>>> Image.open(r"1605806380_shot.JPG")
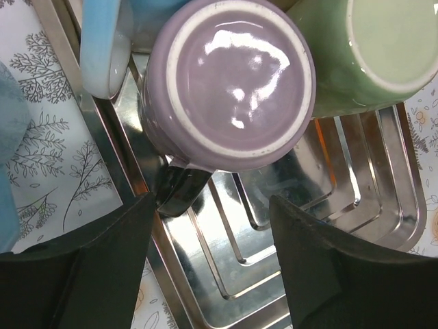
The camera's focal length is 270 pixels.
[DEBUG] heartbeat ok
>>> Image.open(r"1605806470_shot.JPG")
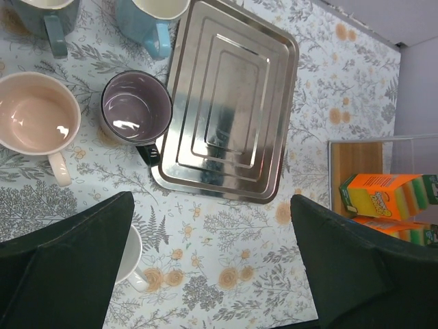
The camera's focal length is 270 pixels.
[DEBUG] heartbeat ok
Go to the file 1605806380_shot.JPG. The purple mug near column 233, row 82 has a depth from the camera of 12.0 centimetres.
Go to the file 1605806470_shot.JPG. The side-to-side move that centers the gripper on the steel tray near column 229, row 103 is 2.8 centimetres right.
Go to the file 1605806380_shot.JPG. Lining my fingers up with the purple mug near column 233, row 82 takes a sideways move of 1.0 centimetres right.
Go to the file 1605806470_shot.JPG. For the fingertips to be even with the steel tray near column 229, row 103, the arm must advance 32.3 centimetres.
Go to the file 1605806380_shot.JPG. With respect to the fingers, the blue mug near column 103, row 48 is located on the left.
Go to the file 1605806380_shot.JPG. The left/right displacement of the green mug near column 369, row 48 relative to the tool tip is 8.0 centimetres right.
